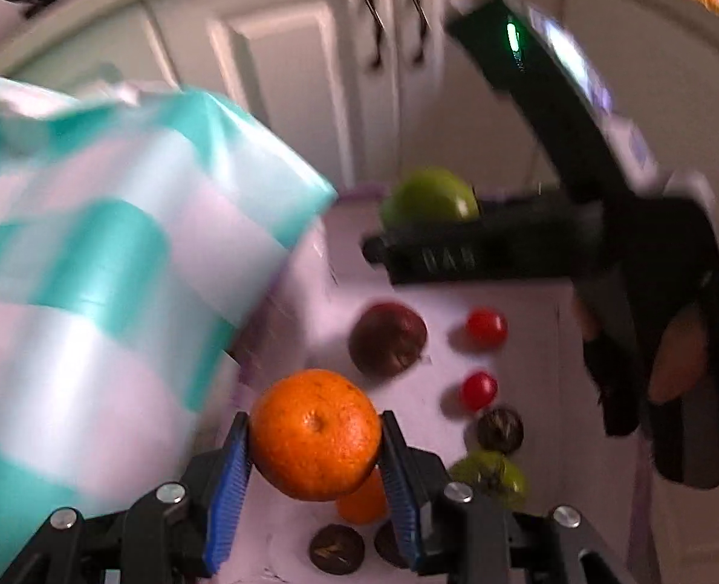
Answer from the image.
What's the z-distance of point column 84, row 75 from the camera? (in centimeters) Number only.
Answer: 32
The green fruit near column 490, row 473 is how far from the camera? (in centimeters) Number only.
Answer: 22
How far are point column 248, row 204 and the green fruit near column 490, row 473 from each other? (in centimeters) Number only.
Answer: 23
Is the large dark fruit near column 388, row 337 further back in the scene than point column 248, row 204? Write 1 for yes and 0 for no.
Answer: 1
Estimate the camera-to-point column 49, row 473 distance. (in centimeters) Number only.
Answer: 8
